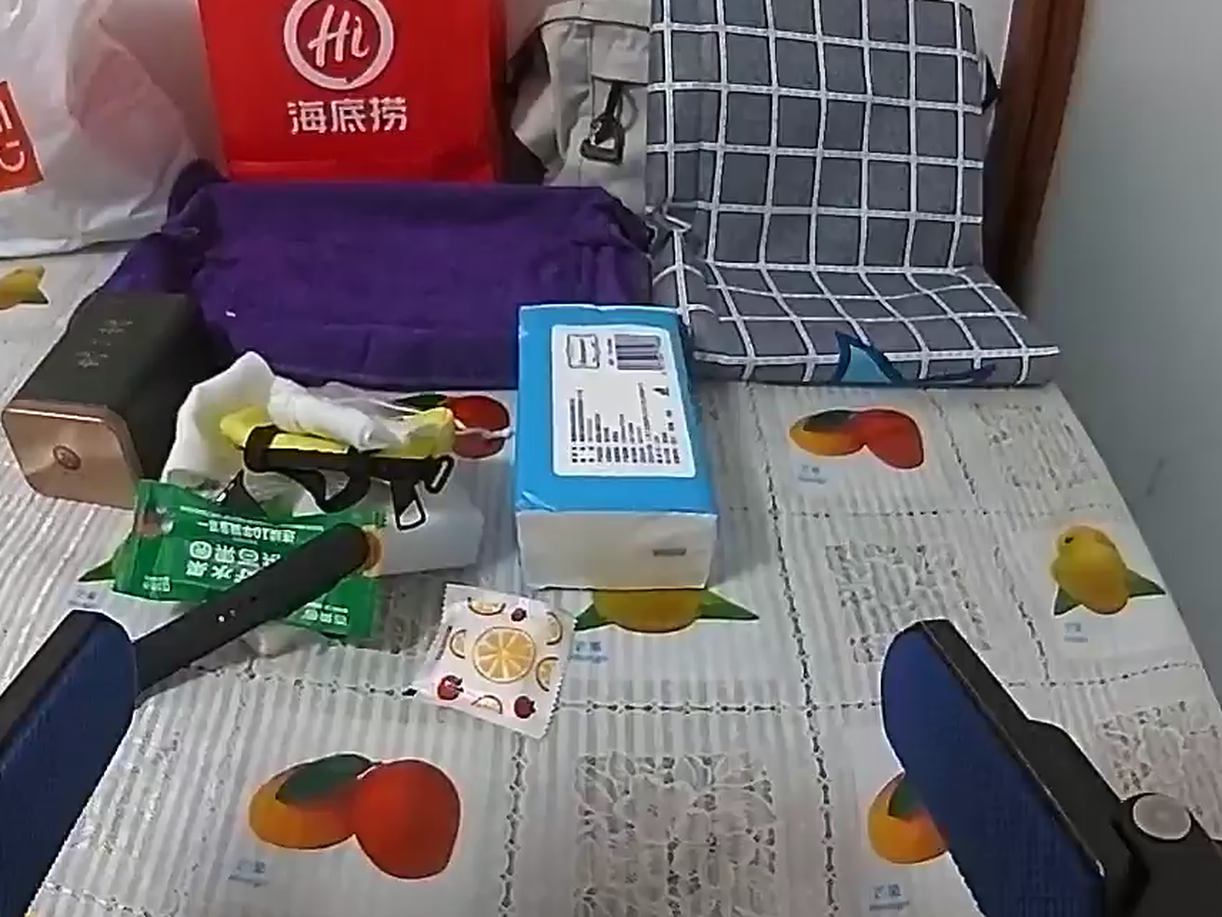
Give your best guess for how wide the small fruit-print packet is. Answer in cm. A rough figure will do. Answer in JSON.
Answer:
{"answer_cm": 6}
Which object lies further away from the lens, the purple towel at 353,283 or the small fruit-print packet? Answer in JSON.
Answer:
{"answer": "purple towel"}
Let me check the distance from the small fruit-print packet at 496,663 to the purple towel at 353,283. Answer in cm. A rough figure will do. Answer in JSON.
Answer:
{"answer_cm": 33}
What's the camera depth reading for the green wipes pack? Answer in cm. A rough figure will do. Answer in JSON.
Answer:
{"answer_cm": 38}
